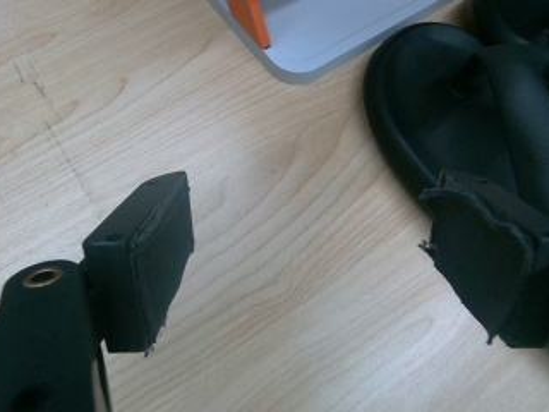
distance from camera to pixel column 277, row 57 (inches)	9.6
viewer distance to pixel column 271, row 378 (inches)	7.4
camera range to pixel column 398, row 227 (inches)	8.6
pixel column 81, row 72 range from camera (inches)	9.6
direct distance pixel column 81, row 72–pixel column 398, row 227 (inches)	8.8
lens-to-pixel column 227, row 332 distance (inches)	7.6
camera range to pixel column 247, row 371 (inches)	7.4
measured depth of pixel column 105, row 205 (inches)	8.4
